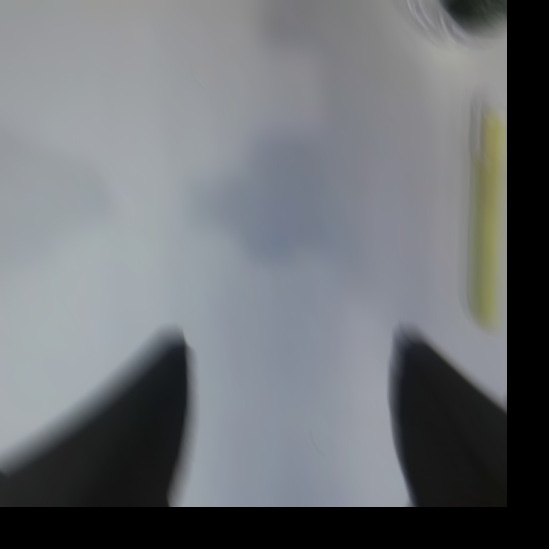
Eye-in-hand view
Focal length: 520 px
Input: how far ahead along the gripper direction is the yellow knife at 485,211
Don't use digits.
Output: Eighteen centimetres
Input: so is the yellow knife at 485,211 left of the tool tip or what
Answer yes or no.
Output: No
